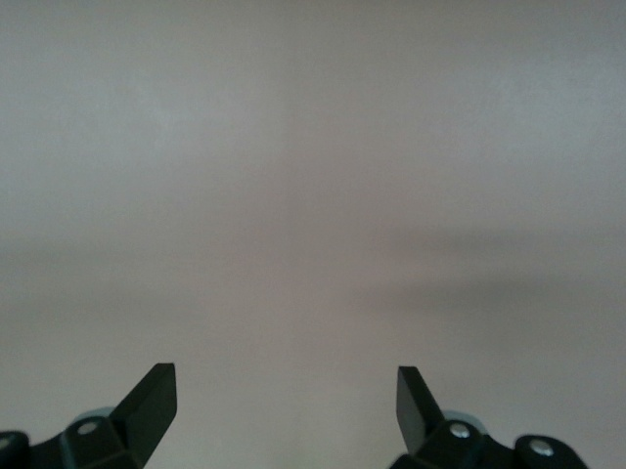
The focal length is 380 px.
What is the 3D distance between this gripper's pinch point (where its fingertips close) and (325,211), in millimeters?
389

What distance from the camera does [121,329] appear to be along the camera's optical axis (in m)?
0.582

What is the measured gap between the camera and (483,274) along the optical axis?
555 mm

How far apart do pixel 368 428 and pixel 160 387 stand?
1.825 ft

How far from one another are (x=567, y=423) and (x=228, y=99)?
71.9 centimetres

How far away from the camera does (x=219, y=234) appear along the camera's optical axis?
54.9 cm

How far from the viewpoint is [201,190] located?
53.7 cm

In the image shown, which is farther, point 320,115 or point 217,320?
point 217,320

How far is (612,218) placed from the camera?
0.536 meters

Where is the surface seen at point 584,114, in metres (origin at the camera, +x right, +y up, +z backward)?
(0.366, 0.165, -0.510)

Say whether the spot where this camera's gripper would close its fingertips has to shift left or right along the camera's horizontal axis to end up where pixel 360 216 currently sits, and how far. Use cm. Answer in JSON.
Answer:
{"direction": "right", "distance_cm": 7.5}

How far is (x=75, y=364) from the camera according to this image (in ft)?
1.951

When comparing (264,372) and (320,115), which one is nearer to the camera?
(320,115)

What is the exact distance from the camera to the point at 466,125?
1.692ft

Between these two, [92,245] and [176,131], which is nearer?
[176,131]

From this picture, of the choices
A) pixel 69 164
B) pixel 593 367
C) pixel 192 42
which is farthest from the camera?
pixel 593 367

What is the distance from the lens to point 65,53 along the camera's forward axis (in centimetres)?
50.6

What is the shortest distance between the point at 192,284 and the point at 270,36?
14.41 inches

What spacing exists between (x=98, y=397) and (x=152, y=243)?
0.277m

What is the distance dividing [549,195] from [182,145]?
0.521 m

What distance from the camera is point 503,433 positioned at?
1.984 ft

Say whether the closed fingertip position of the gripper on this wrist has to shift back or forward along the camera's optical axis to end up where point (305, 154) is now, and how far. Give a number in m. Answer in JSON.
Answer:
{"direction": "forward", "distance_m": 0.362}

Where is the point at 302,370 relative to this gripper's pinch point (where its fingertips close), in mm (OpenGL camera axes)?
(-9, -151, -425)

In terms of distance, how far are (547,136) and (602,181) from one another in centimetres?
10.4

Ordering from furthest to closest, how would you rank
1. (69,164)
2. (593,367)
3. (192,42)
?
(593,367)
(69,164)
(192,42)

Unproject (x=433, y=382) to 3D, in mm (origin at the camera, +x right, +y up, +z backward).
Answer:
(185, -230, -589)

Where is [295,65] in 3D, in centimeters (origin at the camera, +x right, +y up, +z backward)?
(-2.6, 22.8, -50.5)
